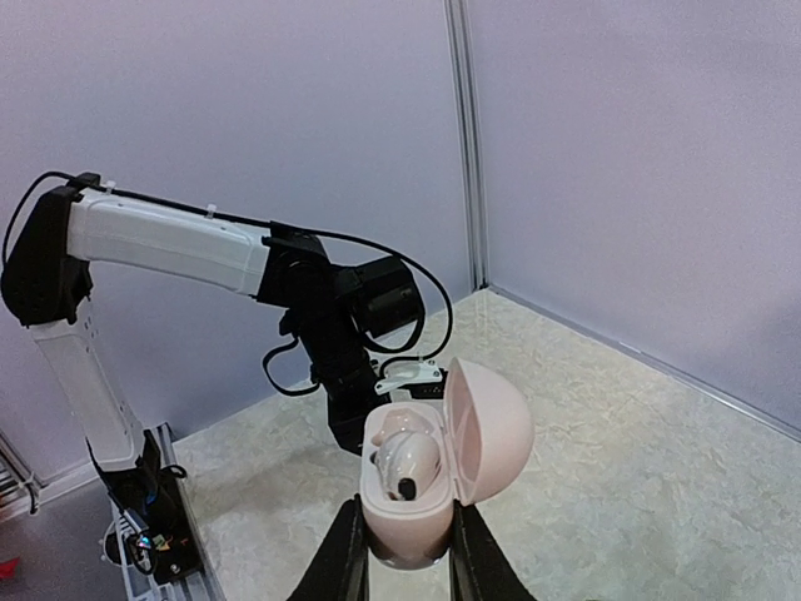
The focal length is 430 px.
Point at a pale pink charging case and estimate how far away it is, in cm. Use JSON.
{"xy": [484, 432], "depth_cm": 8.0}
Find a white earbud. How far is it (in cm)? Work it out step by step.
Position in the image: (407, 457)
Edge pixels: (379, 475), (438, 454)
Size in the image = sqrt((438 - 379)^2 + (475 - 454)^2) = 63 px
Physical size: about 1.3 cm
Depth = focal length * physical size / size in the image = 430 * 1.3 / 63 = 8.9 cm
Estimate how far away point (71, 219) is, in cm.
27.2
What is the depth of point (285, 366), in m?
0.757
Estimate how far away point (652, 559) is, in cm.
35.5
